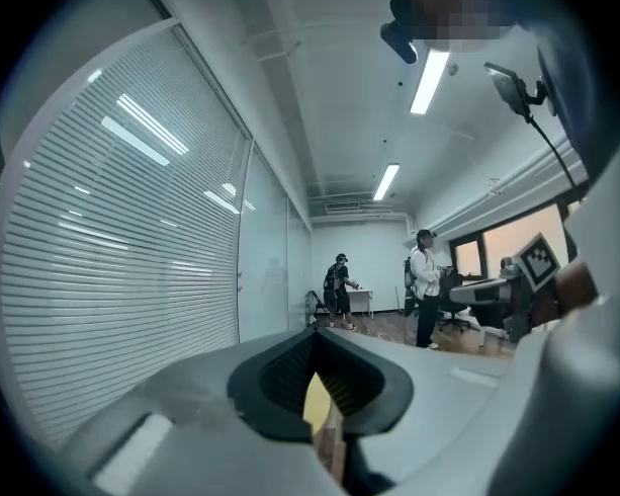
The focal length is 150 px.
Input: Camera distance of the spot at pixel (314, 239)?
Output: approx. 15.5 feet
Input: From the camera's point of view, is the spot at pixel (301, 157) or the spot at pixel (376, 303) farther away?
Output: the spot at pixel (376, 303)
Input: From the spot at pixel (301, 157), how far is the spot at pixel (253, 242)?
Output: approx. 8.6 feet
Input: Is the spot at pixel (349, 189) at a shallower depth than the spot at pixel (247, 318)? True or false?
Output: false
